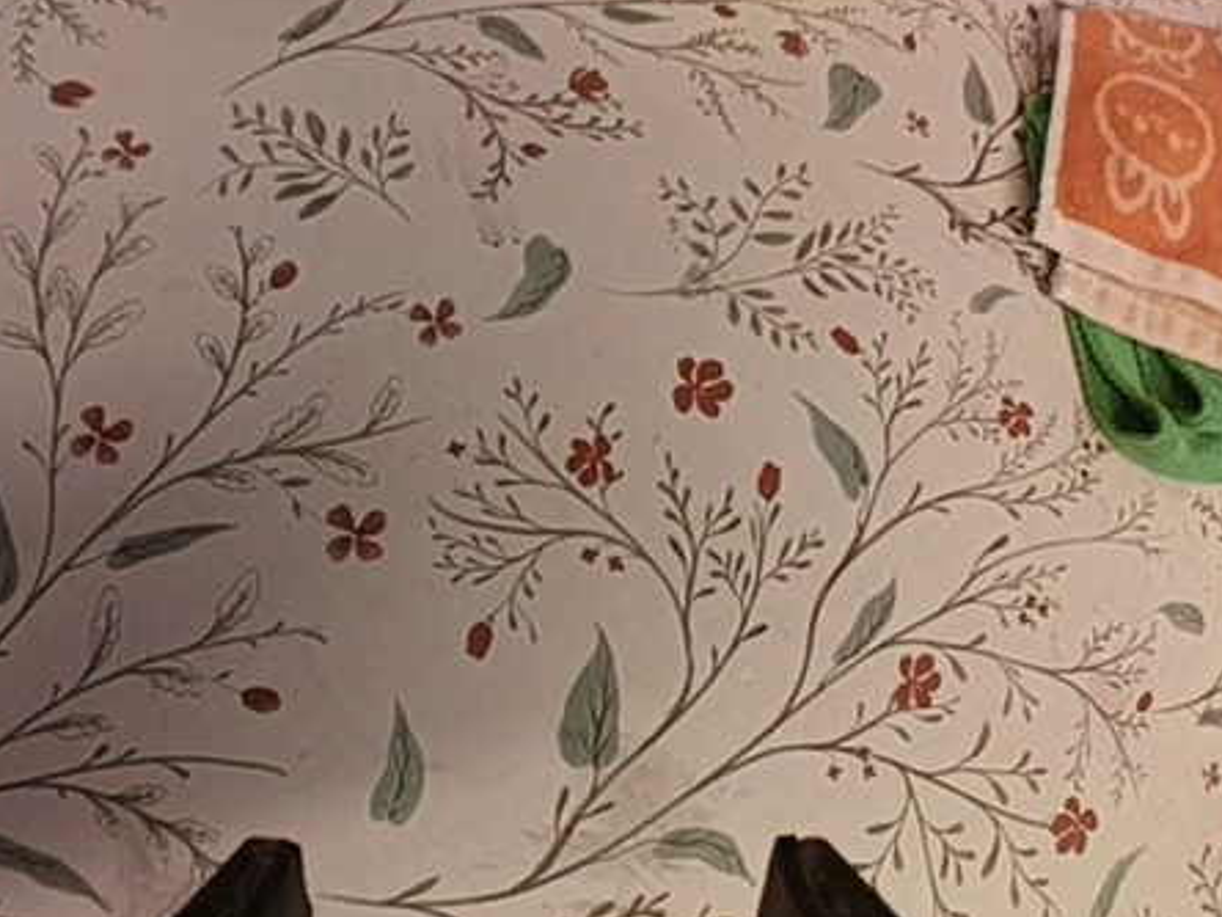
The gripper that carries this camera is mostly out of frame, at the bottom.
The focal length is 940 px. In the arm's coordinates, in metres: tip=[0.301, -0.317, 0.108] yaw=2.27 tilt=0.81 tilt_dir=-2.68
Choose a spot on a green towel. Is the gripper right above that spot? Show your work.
Green towel: pixel (1198, 425)
Going straight down, the gripper lands at: (420, 807)
Error right in the image ≈ 0.238 m
Error up in the image ≈ 0.097 m
Image right, in the arm's axes = (cos(yaw), sin(yaw)) = (cos(2.27), sin(2.27)) = (-0.644, 0.765)
Image up, in the arm's axes = (-sin(yaw), cos(yaw)) = (-0.765, -0.644)
Move = error right * image right + error up * image up = 0.238 * (-0.644, 0.765) + 0.097 * (-0.765, -0.644) = (-0.227, 0.120) m
New position = tip + move = (0.301, -0.317) + (-0.227, 0.120) = (0.074, -0.197) m
Length of the move = sqrt((-0.227)^2 + 0.120^2) = 0.257 m
Lined up (within 0.02 m)? 0.257 >= 0.02, so no
